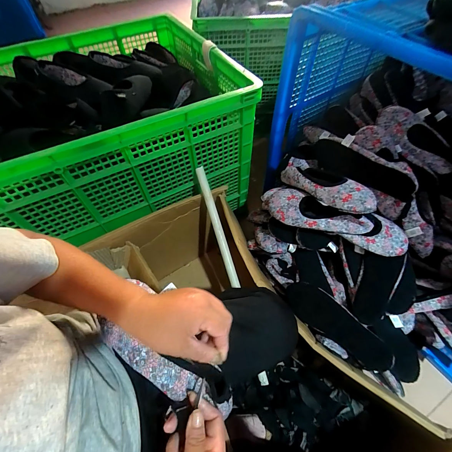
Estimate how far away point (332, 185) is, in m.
0.593
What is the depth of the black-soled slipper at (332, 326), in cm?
59.2
